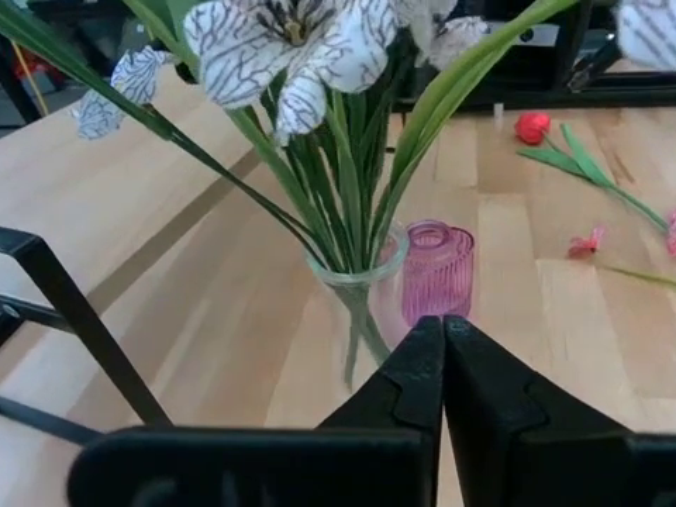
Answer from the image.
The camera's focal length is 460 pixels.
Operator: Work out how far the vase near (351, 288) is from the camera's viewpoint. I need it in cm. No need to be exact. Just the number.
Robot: 20
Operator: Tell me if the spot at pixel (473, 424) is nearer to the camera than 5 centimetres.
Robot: No
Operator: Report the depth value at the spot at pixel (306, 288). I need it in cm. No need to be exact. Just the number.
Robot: 39
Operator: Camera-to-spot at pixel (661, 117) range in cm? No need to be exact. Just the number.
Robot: 52
